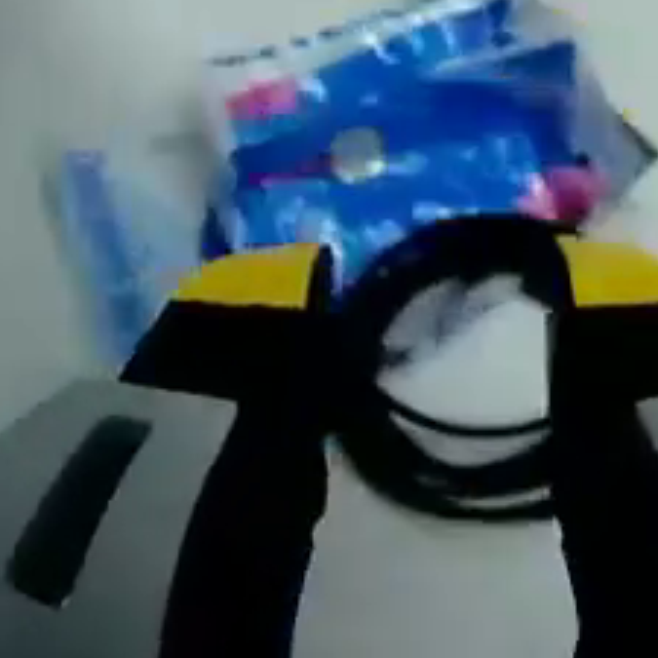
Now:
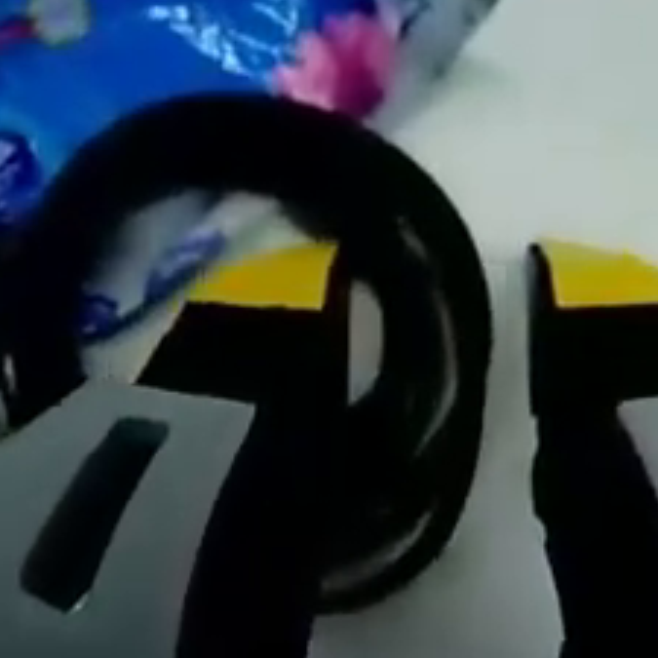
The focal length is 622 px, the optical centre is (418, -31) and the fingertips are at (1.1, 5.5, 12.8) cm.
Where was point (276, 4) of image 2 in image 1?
[518, 159]
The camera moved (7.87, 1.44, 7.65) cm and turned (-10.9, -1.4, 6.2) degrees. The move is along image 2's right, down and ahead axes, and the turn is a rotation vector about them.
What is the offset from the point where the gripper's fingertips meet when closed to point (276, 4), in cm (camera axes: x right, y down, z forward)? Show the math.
Same point in image 1: (518, 159)
Lens distortion: small
With the camera's turn undone = (518, 159) rotated by (10.9, 1.4, -6.2) degrees = (543, 24)
Disparity in x = 543 - 276 = 267 px
Pixels from centre = 543 - 418 = 125 px
Depth = (focal length * move right - pixels from centre * move ahead) / disparity = (622 * 7.87 - 125 * 7.65) / 267 = (4895.14 - 956.25) / 267 = 3938.89 / 267 = 14.8 cm
Right of the camera = (x - centre x) * depth / focal length = (276 - 418) * 14.8 / 622 = -3.4 cm
Down from the camera = (y - centre y) * depth / focal length = (4 - (-31)) * 14.8 / 622 = 0.8 cm
From the fingertips = (right, down, depth) - fingertips = (-3.4, 0.8, 14.8) - (1.1, 5.5, 12.8) = (-4.5, -4.7, 2.0) cm
Would the fingertips close on that exact spot? no
